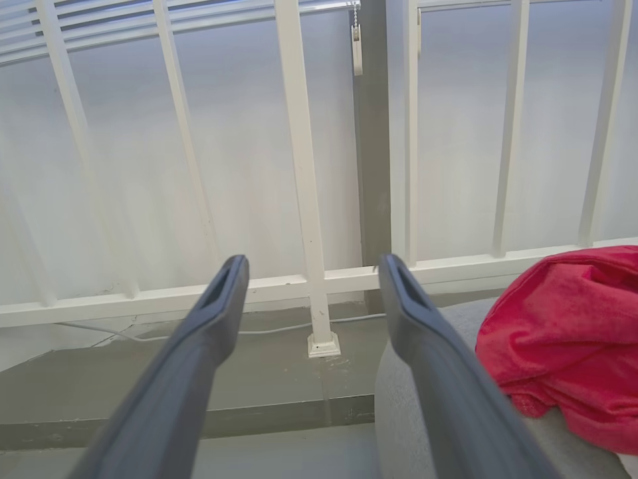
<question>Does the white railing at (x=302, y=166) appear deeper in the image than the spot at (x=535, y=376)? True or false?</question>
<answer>true</answer>
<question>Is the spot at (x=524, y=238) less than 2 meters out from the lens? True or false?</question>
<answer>true</answer>
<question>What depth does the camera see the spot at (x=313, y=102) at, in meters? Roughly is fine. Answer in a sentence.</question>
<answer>The z-distance from the camera to the spot at (x=313, y=102) is 0.82 meters.</answer>
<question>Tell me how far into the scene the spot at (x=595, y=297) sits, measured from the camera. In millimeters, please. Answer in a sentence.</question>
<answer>Measured from the camera, the spot at (x=595, y=297) is 211 millimeters away.</answer>
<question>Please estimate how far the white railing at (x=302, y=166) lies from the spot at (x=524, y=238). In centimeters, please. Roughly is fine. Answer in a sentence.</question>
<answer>The direct distance between the white railing at (x=302, y=166) and the spot at (x=524, y=238) works out to 74 centimeters.</answer>
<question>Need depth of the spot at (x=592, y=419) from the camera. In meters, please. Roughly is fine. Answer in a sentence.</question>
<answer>The spot at (x=592, y=419) appears at a camera distance of 0.21 meters.</answer>
